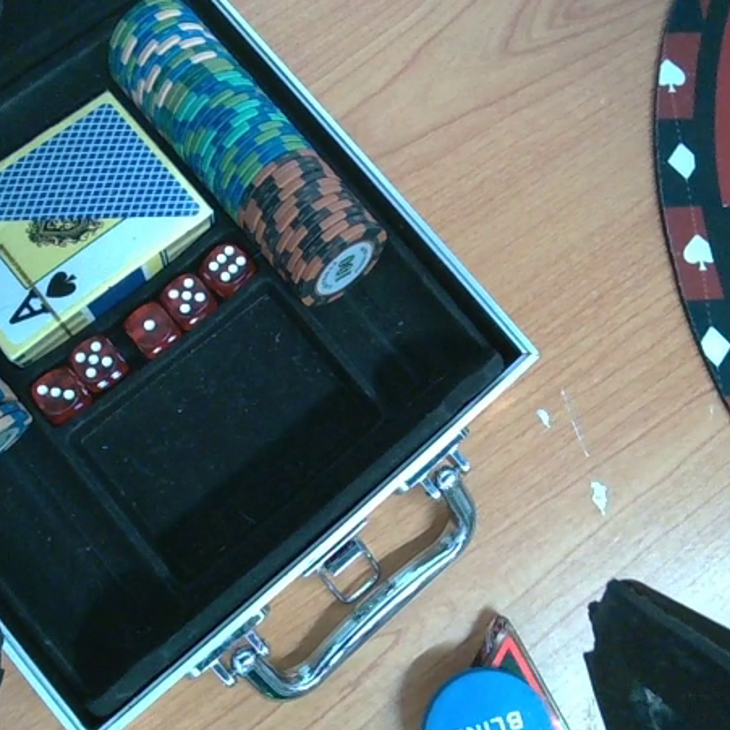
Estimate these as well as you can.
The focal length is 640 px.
If the image were spun half a turn in its own plane, would the round blue plastic disc lie to the right or left of the case handle? Return JSON. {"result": "left"}
Moving sideways, through which edge could the round blue plastic disc leave the frame after the shorter trip: left or right? Return JSON. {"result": "right"}
